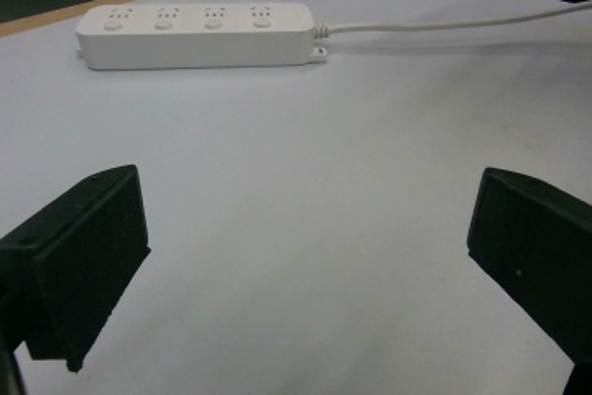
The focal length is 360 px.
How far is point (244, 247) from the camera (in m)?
0.187
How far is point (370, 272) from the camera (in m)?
0.178
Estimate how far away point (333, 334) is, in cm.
15.6
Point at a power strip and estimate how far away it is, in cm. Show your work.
Pixel: (134, 37)
Edge pixels: (78, 38), (314, 33)
Size in pixels = √((314 − 78)² + (38 − 33)²) = 236 px
Actual size ≈ 19.6 cm
Depth = focal length × actual size / size in pixels = 360 × 19.6 / 236 = 29.9 cm
